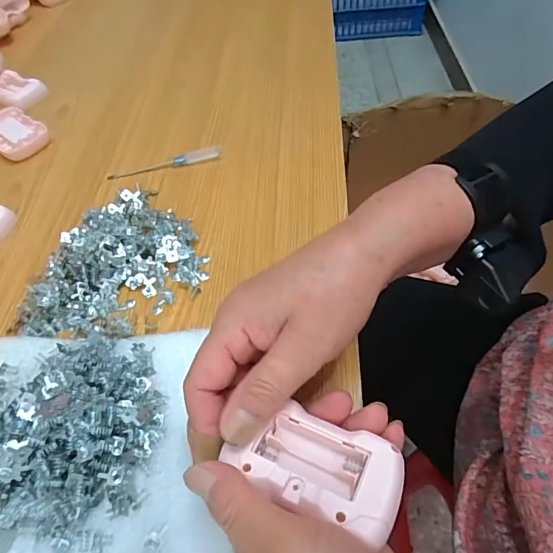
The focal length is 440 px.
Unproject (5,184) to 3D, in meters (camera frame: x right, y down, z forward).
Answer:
(-0.296, -0.101, 0.471)

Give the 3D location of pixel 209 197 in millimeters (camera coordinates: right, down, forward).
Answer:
(-66, -78, 427)

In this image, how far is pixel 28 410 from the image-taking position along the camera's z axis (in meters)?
0.284

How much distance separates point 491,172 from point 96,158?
0.390 m

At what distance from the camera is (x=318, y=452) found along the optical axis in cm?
23.2

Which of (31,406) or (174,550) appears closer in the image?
(174,550)

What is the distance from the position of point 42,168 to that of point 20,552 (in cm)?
36.6

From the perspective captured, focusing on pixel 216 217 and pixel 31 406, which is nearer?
pixel 31 406

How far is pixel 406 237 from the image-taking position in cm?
24.6

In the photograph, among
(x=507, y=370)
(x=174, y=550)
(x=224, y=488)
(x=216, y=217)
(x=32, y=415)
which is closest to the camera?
(x=224, y=488)

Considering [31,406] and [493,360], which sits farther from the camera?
[493,360]

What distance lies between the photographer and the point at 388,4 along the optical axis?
1.880m

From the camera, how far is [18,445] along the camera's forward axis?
0.267 m

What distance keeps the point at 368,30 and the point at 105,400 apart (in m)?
2.161

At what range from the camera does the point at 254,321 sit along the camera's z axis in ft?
0.740

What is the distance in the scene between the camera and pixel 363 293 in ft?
0.749

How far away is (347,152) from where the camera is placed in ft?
3.434

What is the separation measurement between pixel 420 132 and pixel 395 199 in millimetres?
880

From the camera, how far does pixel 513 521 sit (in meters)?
0.302

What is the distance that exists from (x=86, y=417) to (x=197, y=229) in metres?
0.186

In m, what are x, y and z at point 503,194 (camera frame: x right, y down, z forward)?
(0.143, -0.052, 0.281)

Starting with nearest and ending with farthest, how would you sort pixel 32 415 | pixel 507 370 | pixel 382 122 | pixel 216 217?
pixel 32 415 → pixel 507 370 → pixel 216 217 → pixel 382 122

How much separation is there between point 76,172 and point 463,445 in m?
0.457
